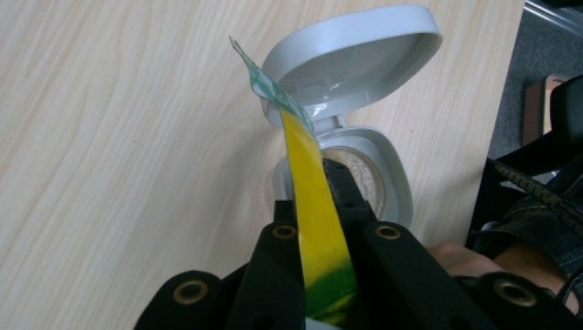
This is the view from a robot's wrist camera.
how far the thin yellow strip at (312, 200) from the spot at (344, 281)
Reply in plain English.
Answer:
Straight-line distance, the thin yellow strip at (312, 200) to the spot at (344, 281): 2.1 cm.
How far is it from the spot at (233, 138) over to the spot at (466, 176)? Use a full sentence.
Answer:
The spot at (233, 138) and the spot at (466, 176) sit about 23.2 cm from each other.
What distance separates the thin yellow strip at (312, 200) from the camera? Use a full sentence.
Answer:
From the look of it, the thin yellow strip at (312, 200) is 7.7 cm from the camera.
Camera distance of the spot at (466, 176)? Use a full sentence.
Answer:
In this image, the depth of the spot at (466, 176) is roughly 29.6 cm.
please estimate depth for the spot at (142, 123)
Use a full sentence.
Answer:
The z-distance from the camera to the spot at (142, 123) is 26.0 cm.
